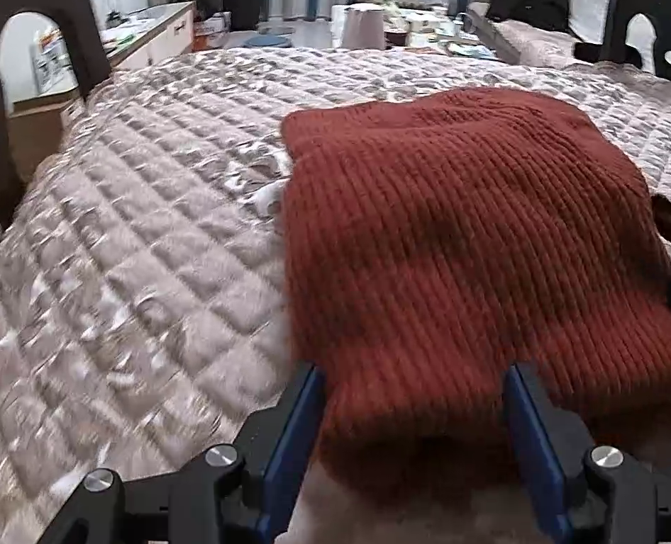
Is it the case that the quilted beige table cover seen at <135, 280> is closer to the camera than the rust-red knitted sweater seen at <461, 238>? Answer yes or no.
No.

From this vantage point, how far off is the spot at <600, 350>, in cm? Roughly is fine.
Approx. 12 cm.

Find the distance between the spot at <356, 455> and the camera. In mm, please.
Approx. 120 mm.

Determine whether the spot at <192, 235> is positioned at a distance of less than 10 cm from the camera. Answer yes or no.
No.

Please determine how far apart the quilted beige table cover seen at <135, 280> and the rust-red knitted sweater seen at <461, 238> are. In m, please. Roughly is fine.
Approx. 0.15 m.

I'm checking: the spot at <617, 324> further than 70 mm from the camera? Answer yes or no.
Yes.

